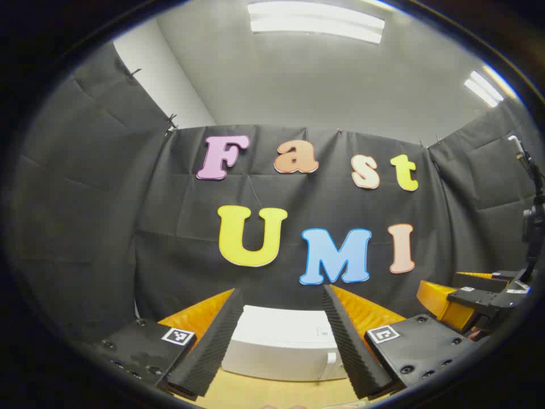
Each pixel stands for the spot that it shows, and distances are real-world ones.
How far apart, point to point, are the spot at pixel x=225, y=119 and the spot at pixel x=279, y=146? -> 246.0 cm
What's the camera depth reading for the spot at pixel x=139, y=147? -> 84.6 cm
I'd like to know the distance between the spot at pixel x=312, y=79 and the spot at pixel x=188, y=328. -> 268.0 cm
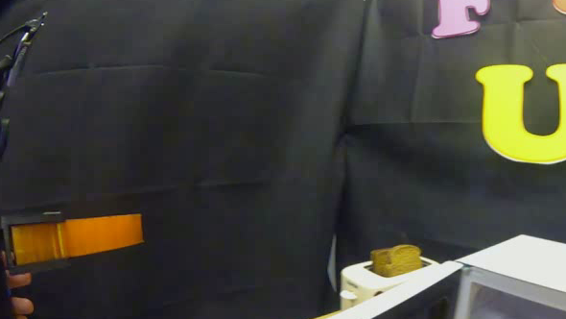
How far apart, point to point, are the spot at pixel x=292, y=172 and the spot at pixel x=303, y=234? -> 24.9 cm
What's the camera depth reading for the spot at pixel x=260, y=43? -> 97.2 cm
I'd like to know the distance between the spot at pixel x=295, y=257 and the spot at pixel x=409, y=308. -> 77.6 cm
